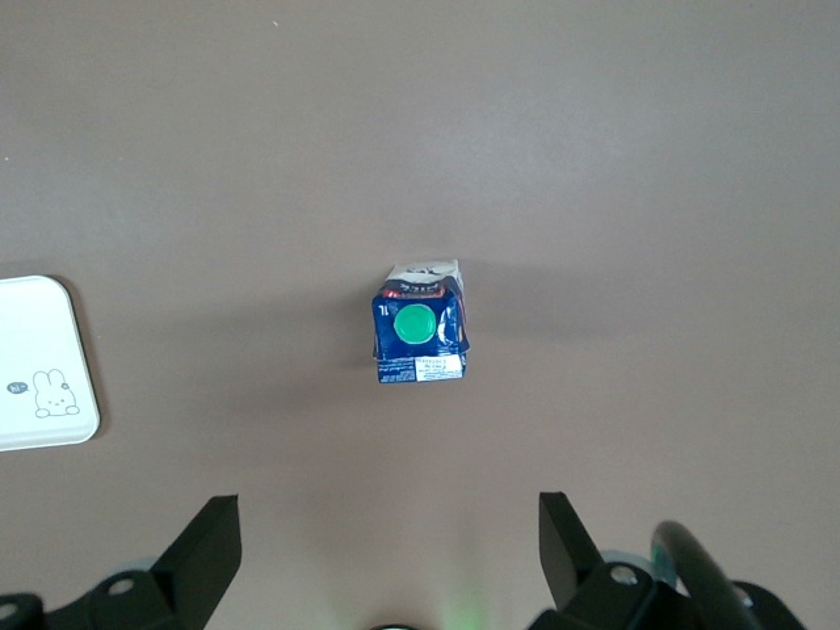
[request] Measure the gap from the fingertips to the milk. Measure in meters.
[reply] I estimate 0.250 m.
